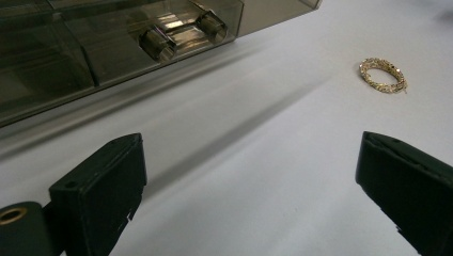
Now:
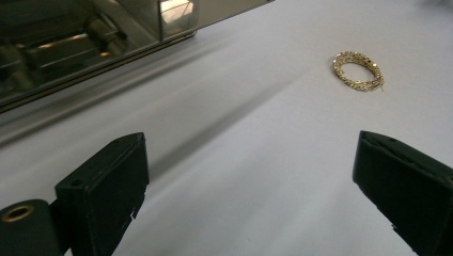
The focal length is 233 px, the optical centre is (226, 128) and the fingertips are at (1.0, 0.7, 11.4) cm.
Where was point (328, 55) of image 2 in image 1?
[354, 61]
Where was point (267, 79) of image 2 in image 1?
[300, 79]
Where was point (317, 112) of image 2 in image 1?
[347, 109]
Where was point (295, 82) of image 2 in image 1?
[325, 83]
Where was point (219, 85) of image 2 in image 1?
[259, 83]
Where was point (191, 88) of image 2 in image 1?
[236, 83]
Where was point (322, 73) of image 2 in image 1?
[349, 76]
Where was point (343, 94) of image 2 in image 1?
[369, 95]
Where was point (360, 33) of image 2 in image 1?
[383, 43]
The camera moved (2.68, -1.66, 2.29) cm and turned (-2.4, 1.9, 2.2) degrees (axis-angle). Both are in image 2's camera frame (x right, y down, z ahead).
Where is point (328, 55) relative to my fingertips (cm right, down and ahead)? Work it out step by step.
Same point in image 1: (354, 61)
Lens distortion: small
With the camera's turn undone = (354, 61) rotated by (2.4, -1.9, -2.2) degrees = (343, 47)
Parallax in x = 343 − 328 = 15 px
Pixels from centre = 343 − 226 = 117 px
Depth = (focal length × move right − pixels from centre × move ahead) / parallax = (233 × 2.68 − 117 × 2.29) / 15 = (624.44 − 267.93) / 15 = 356.51 / 15 = 23.8 cm
Right of the camera = (x − centre x) × depth / focal length = (328 − 226) × 23.8 / 233 = 10.4 cm
Down from the camera = (y − centre y) × depth / focal length = (55 − 128) × 23.8 / 233 = -7.5 cm
Offset = (right, down, depth) − fingertips = (10.4, -7.5, 23.8) − (1.0, 0.7, 11.4) = (9.4, -8.2, 12.4) cm
Between the fingers? no
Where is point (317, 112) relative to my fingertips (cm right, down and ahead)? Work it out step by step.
Same point in image 1: (347, 109)
Lens distortion: small
With the camera's turn undone = (347, 109) rotated by (2.4, -1.9, -2.2) degrees = (337, 95)
Parallax in x = 337 − 317 = 20 px
Pixels from centre = 337 − 226 = 111 px
Depth = (focal length × move right − pixels from centre × move ahead) / parallax = (233 × 2.68 − 111 × 2.29) / 20 = (624.44 − 254.19) / 20 = 370.25 / 20 = 18.5 cm
Right of the camera = (x − centre x) × depth / focal length = (317 − 226) × 18.5 / 233 = 7.2 cm
Down from the camera = (y − centre y) × depth / focal length = (112 − 128) × 18.5 / 233 = -1.3 cm
Offset = (right, down, depth) − fingertips = (7.2, -1.3, 18.5) − (1.0, 0.7, 11.4) = (6.2, -2.0, 7.1) cm
Between the fingers? no
